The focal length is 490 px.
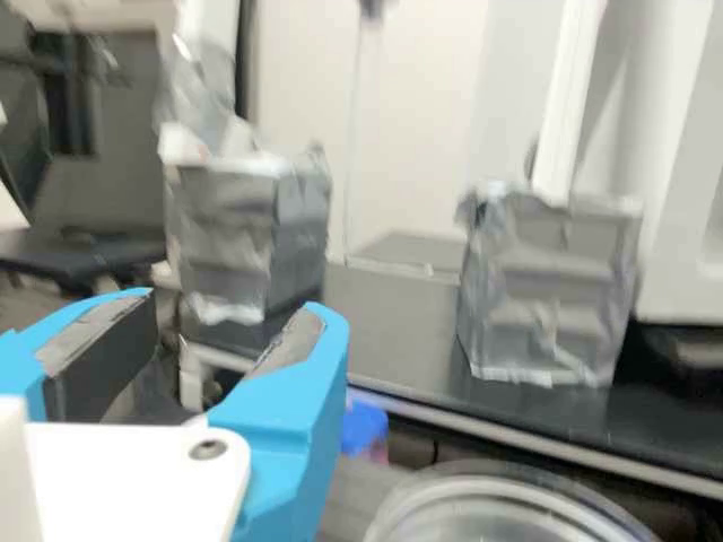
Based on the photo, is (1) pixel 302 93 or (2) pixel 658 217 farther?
(1) pixel 302 93

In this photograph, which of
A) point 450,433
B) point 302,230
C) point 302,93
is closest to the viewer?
point 450,433

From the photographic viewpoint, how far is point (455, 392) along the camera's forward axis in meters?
0.289

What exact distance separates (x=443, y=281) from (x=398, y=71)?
0.655 metres

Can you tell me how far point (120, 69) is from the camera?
406mm

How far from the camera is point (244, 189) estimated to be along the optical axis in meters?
0.358

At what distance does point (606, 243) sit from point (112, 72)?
0.397 m

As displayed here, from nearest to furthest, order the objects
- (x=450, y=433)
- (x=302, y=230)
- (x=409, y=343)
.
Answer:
1. (x=450, y=433)
2. (x=409, y=343)
3. (x=302, y=230)

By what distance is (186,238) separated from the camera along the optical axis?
387 mm

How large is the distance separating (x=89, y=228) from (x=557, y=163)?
42.5cm

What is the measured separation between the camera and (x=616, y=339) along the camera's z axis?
302 millimetres

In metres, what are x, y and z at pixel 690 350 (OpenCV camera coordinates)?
(0.193, 0.048, 0.297)

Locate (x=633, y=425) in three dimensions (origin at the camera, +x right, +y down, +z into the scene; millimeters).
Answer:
(142, 83, 266)

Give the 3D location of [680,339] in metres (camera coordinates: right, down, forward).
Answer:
(0.194, 0.043, 0.308)

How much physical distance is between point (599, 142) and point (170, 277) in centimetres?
35.4

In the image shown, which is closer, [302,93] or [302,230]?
[302,230]

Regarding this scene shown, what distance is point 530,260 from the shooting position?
0.965 ft

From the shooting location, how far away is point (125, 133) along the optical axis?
0.428m

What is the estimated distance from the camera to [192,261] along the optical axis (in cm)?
38.9

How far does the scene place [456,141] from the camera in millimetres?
993

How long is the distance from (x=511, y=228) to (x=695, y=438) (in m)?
0.143

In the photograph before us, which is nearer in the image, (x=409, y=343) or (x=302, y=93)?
(x=409, y=343)

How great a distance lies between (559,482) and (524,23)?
381 millimetres
